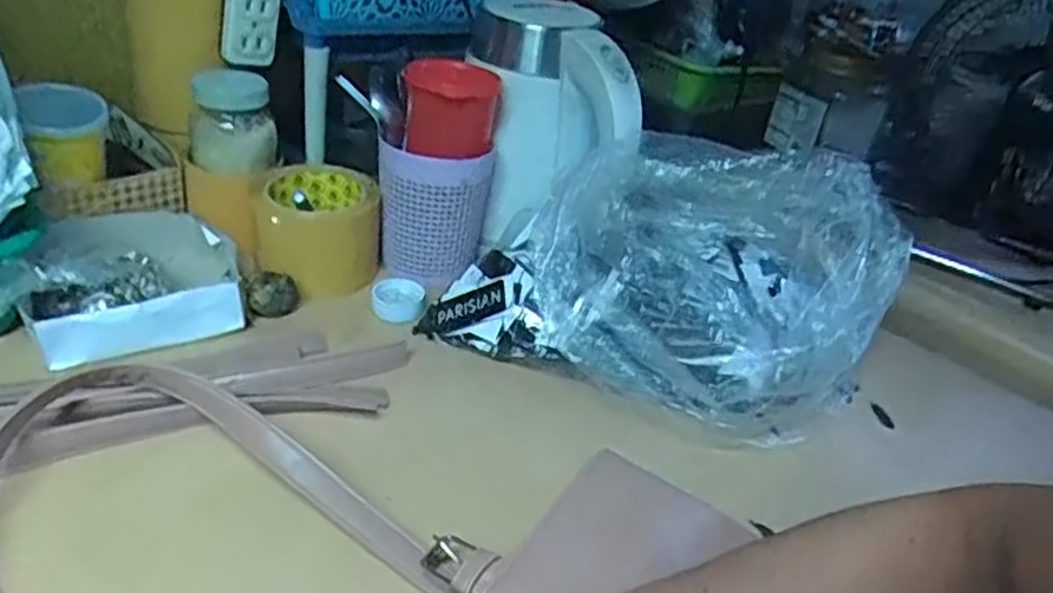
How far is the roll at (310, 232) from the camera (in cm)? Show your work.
Opposite edges: (317, 165), (317, 300)
Real size ≈ 11.2 cm
Apparent size = 300 − 165 = 135 px
Focal length ≈ 770 px
Depth = focal length × real size / apparent size = 770 × 11.2 / 135 = 63.9 cm
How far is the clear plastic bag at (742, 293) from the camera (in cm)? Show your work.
Opposite edges: (532, 271), (906, 271)
Real size ≈ 27.3 cm
Apparent size = 906 − 532 = 374 px
Depth = focal length × real size / apparent size = 770 × 27.3 / 374 = 56.2 cm
